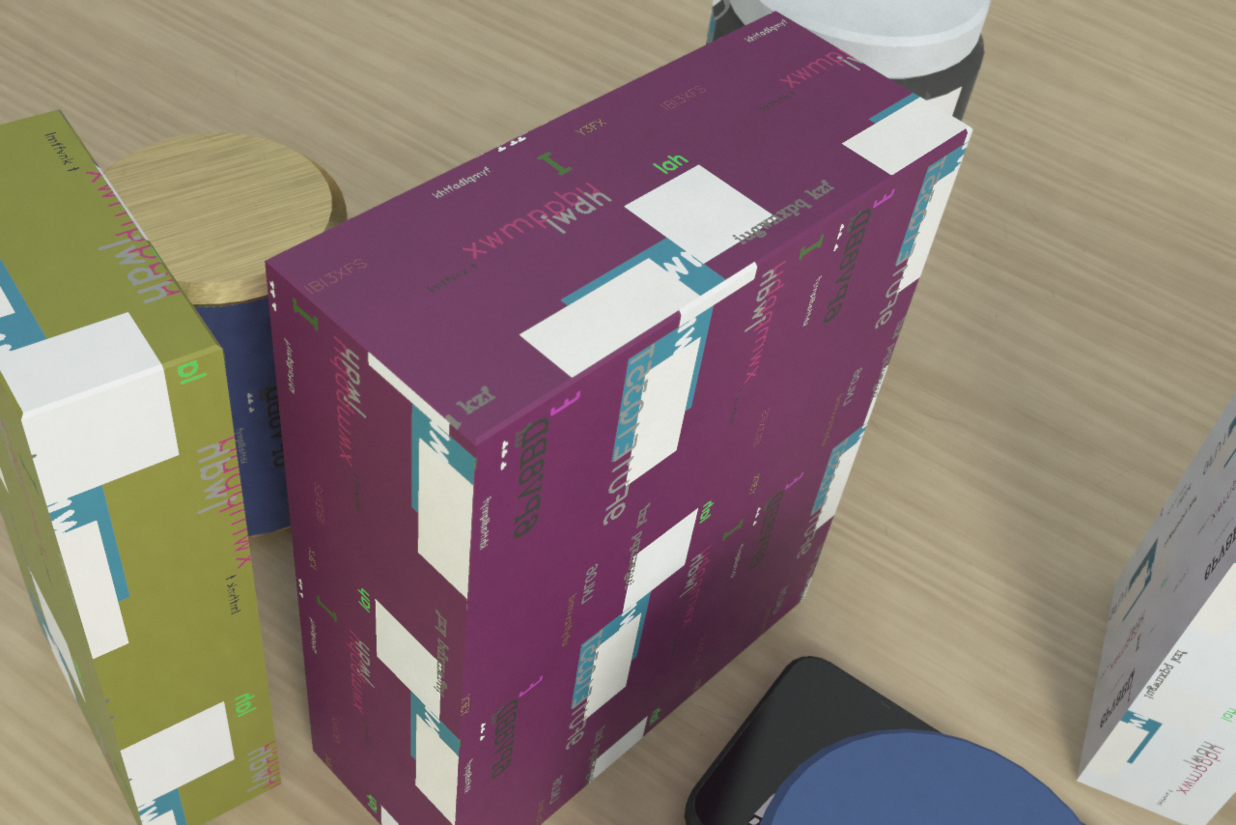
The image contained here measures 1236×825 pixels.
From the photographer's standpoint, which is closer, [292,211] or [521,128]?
[292,211]

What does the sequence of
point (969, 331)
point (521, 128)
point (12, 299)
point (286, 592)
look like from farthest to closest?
point (521, 128) > point (969, 331) > point (286, 592) > point (12, 299)

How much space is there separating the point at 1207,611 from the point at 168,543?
25.4cm

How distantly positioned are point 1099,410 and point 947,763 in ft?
0.943

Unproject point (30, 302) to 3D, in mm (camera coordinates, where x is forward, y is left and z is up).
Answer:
(269, 113, 21)

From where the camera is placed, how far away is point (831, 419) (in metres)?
0.371

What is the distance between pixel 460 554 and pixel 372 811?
0.154 m

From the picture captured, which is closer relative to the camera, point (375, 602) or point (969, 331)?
point (375, 602)

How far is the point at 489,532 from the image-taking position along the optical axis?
0.263 m

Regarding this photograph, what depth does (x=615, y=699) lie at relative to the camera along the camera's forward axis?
0.377 m

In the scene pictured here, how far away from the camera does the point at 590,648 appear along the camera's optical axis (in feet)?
1.115

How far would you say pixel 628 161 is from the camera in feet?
0.977

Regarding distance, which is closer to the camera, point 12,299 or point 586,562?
point 12,299

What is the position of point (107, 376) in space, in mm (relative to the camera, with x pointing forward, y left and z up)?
(259, 94, 7)

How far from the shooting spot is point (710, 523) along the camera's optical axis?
1.146 feet

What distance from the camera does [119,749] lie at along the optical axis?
33.8 cm

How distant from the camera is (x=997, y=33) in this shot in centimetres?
71.5

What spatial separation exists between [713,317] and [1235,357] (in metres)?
0.366

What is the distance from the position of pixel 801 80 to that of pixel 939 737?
0.151 m

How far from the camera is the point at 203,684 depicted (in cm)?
33.9

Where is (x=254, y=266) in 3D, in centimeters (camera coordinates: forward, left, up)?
(37.7, 9.8, 3.9)

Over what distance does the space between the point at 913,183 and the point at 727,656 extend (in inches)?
6.93

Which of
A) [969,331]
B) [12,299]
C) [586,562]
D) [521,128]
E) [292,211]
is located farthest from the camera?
[521,128]
